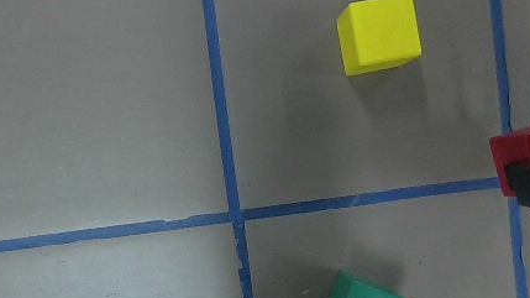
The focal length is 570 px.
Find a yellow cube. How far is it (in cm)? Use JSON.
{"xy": [377, 29], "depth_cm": 44.5}
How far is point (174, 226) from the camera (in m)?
0.501
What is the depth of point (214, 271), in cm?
50.3
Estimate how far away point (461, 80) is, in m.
0.496
